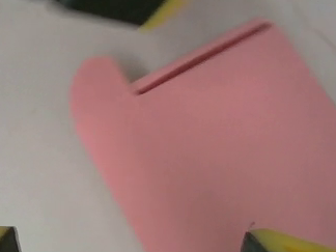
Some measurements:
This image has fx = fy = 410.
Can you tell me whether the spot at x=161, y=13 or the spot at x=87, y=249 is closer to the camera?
the spot at x=161, y=13
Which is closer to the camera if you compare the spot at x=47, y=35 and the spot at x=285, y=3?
the spot at x=47, y=35
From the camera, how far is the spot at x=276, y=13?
31.1cm
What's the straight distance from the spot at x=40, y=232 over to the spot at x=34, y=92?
8.8cm
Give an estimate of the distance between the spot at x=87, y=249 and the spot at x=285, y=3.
22.7cm
